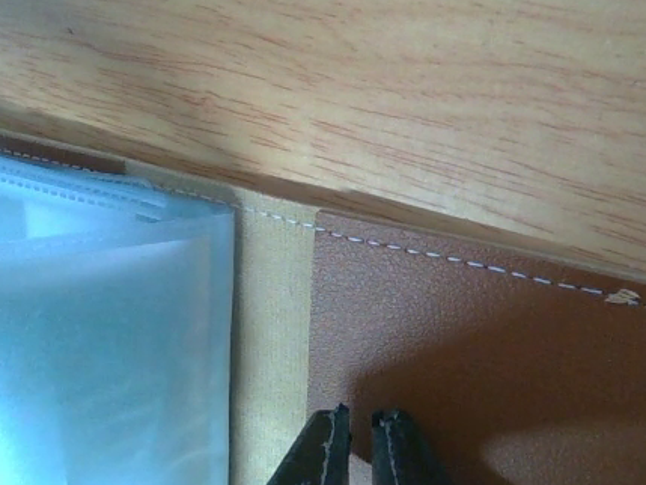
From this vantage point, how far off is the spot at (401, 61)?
8.2 centimeters, roughly.
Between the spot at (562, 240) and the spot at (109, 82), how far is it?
Straight line: 8.5 centimeters.
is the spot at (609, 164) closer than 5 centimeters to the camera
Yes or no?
no
